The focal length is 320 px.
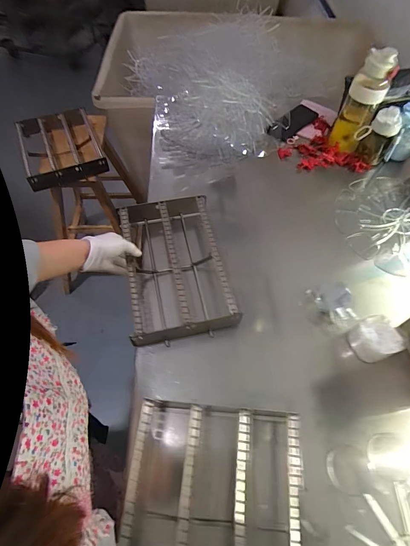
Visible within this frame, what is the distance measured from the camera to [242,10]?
50.33 inches

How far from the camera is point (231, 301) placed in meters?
0.604

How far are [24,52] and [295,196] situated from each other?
7.723ft

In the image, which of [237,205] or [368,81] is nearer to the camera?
[368,81]

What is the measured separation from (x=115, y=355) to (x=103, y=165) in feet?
2.700

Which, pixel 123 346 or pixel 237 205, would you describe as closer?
pixel 237 205

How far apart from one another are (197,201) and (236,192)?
459 millimetres

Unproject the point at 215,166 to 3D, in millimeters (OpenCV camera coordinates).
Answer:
(30, -292, 877)

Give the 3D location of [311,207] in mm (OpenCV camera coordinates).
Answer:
(354, -219, 1061)

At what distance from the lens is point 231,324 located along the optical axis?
0.615m

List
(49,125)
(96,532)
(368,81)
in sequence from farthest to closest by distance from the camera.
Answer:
(49,125) > (368,81) > (96,532)

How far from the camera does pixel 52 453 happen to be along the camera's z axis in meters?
0.275

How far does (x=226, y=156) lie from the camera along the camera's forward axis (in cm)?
90.0

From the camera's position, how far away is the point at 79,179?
1016mm

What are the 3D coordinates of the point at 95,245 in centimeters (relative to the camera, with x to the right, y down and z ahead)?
(-19.3, -4.8, 56.2)

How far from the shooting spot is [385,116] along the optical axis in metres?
0.822

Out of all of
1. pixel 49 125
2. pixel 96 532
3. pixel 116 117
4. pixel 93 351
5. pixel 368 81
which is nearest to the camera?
pixel 96 532

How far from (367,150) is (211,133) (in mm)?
439

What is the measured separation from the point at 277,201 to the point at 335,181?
216 millimetres

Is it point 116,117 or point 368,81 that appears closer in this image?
point 368,81

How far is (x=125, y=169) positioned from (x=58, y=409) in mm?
1265

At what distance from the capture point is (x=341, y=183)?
0.934m

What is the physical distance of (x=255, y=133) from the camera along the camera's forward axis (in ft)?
2.922
